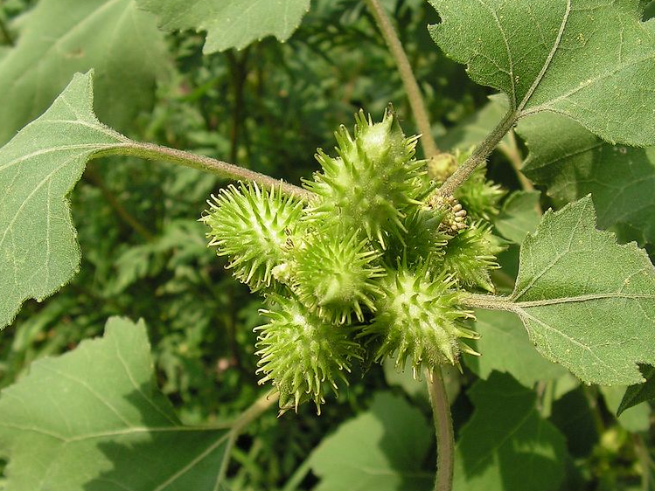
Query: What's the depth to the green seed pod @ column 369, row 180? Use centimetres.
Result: 18.0 centimetres
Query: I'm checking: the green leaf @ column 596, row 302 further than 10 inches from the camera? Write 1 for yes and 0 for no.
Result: 0
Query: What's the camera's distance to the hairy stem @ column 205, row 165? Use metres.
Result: 0.201 metres
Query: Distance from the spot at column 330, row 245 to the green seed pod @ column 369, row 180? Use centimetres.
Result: 1.3 centimetres
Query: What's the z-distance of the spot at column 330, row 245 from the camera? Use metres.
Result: 0.181 metres
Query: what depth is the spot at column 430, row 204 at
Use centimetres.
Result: 18.9 centimetres
